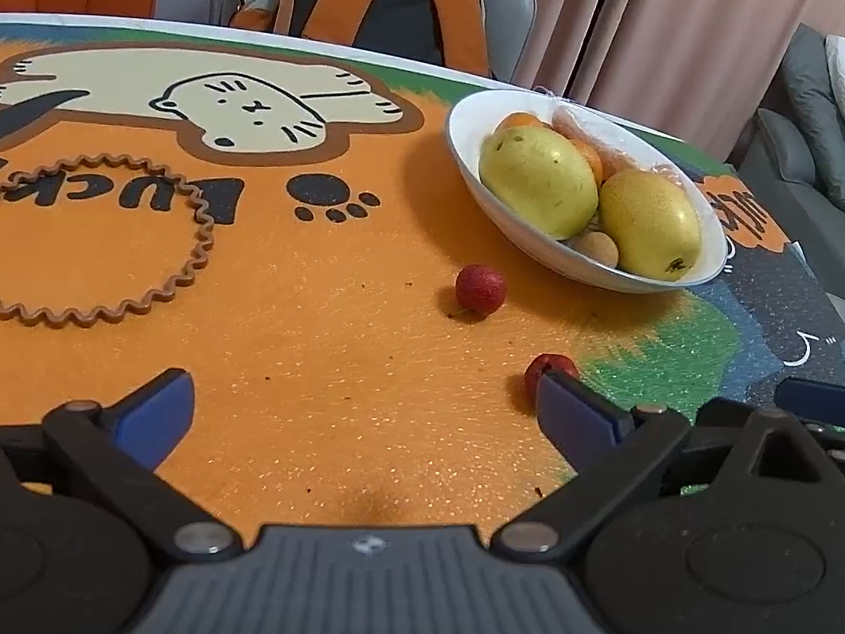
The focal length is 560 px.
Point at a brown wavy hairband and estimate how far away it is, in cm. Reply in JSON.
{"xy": [8, 312], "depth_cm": 20.4}
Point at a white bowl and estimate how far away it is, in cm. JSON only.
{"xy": [474, 116], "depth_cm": 36.7}
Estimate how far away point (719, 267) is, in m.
0.290
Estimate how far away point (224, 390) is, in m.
0.211
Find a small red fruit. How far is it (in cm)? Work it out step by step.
Location: (478, 285)
Endpoints: (455, 281), (505, 297)
Apparent span = sqrt((505 - 455)**2 + (297 - 281)**2) = 52 px
Actual span ~ 2.6 cm
Depth = focal length * actual span / apparent span = 560 * 2.6 / 52 = 28.0 cm
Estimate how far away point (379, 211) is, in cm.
32.1
